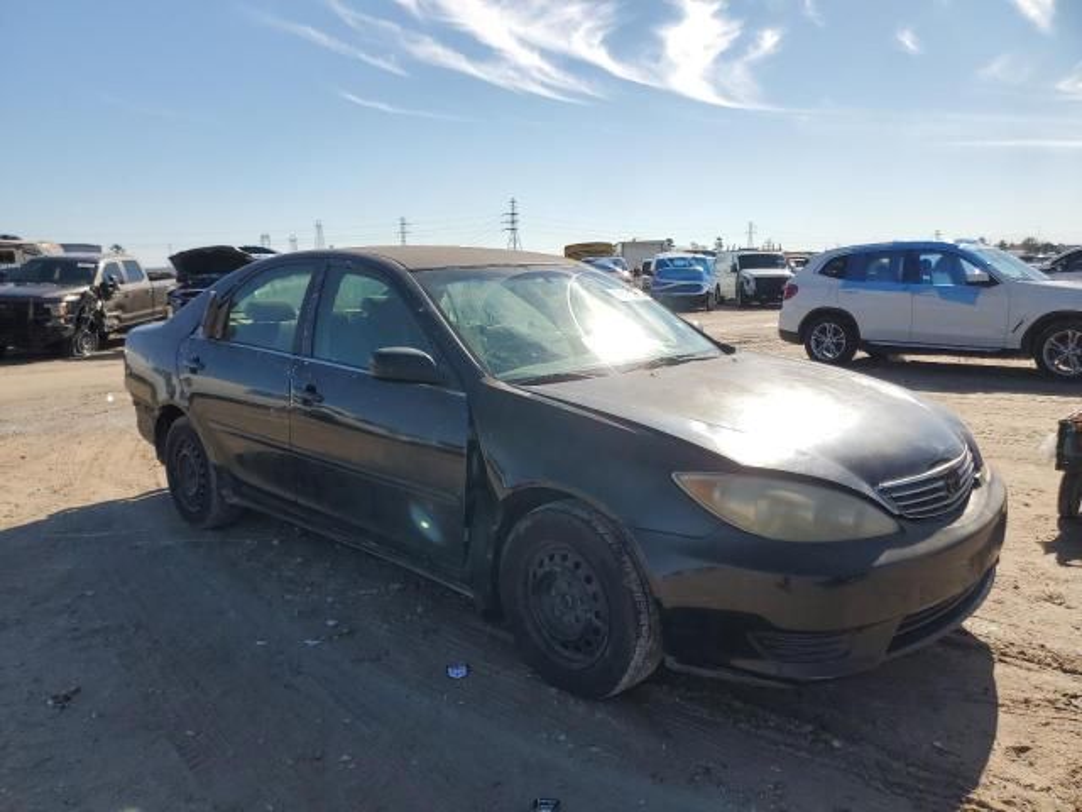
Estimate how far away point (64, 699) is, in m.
3.188
